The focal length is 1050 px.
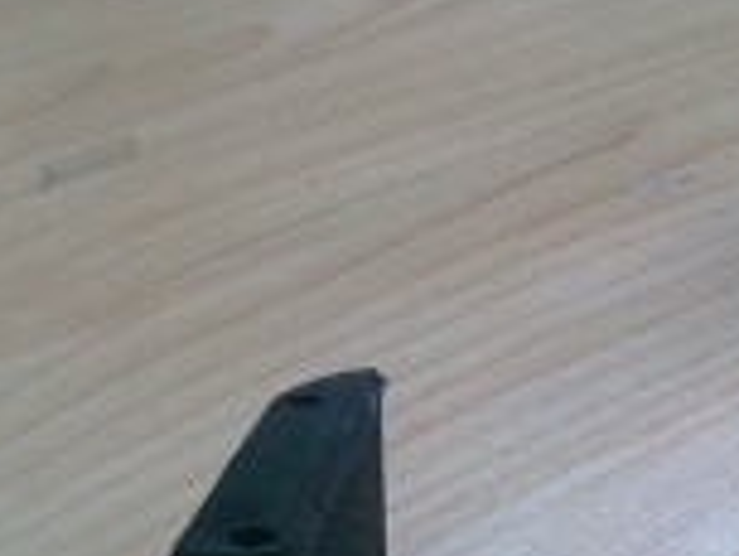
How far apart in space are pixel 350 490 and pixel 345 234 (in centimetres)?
13.2

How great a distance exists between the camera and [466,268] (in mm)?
209

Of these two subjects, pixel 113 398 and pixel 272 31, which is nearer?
pixel 113 398

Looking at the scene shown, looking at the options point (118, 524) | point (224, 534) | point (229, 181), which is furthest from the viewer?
point (229, 181)

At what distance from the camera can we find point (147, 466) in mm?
173

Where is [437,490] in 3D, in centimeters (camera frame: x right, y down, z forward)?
(1.1, 3.4, 16.5)

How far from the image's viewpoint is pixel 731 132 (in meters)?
0.246

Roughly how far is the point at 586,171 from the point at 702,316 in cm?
5.2

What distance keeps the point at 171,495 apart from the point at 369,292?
0.189 feet

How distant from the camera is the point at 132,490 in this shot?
0.553 feet

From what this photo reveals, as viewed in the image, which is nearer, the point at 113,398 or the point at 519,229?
the point at 113,398

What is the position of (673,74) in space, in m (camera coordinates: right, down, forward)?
(0.078, -0.052, 0.267)

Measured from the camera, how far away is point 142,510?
165mm

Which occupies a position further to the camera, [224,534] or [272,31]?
[272,31]

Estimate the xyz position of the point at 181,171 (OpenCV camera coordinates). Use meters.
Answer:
(-0.040, -0.022, 0.240)

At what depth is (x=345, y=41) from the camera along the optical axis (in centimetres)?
28.7

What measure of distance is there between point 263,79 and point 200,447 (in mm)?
122

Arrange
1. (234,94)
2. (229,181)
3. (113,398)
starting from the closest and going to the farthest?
(113,398) < (229,181) < (234,94)

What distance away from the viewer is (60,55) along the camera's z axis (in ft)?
0.930

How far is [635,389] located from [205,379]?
0.075 meters

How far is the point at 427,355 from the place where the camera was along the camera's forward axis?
0.622 ft

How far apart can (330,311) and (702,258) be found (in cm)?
7.5

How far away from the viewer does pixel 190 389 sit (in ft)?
0.610
